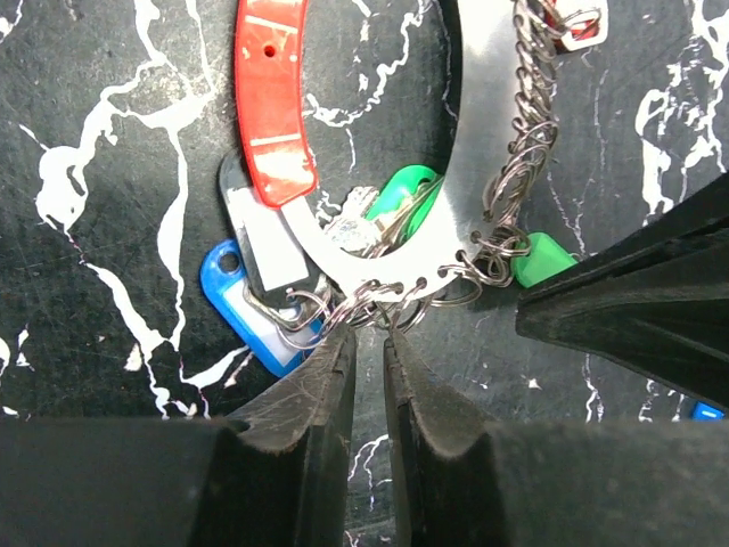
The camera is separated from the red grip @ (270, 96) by 135 mm.
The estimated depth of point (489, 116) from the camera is 166 mm.
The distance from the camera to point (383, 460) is 179 mm.
